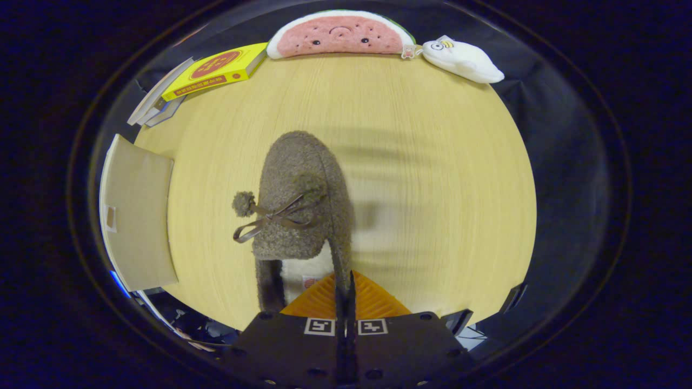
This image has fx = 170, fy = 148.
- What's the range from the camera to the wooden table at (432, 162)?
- 21.0cm
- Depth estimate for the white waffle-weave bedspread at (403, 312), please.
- not found
